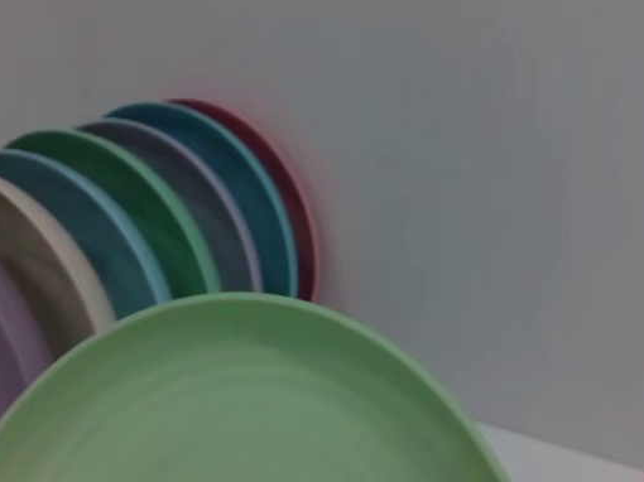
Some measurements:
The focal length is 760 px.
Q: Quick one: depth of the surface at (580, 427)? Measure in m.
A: 0.419m from the camera.
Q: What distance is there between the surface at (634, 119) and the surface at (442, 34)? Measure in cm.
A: Estimated: 9.7cm.
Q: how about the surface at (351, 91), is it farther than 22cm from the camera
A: yes
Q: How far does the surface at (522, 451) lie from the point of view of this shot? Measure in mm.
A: It's about 437mm away.
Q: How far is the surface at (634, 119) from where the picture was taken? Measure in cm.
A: About 34.0cm from the camera.
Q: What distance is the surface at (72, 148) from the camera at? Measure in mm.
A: It's roughly 390mm from the lens.
